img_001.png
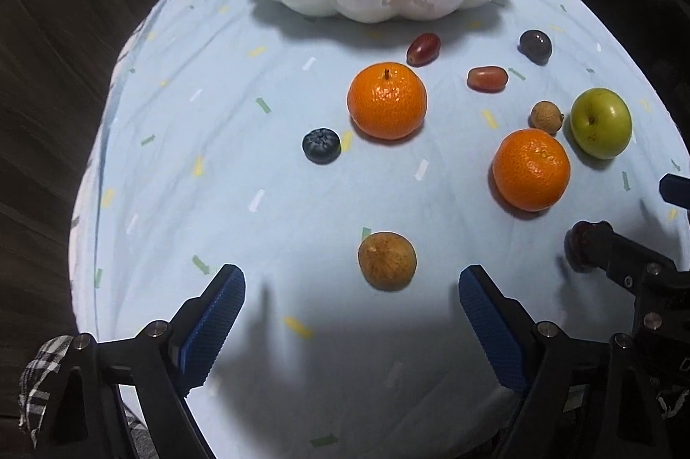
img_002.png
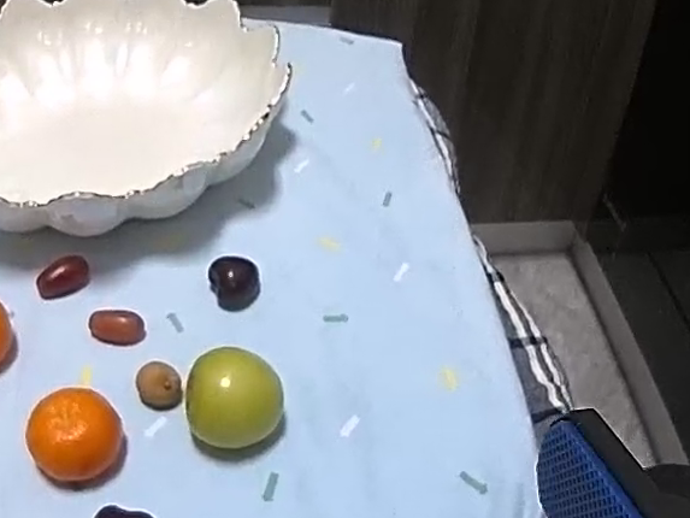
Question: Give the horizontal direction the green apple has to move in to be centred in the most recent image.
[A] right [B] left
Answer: A

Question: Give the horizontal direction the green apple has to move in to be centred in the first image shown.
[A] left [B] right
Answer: A

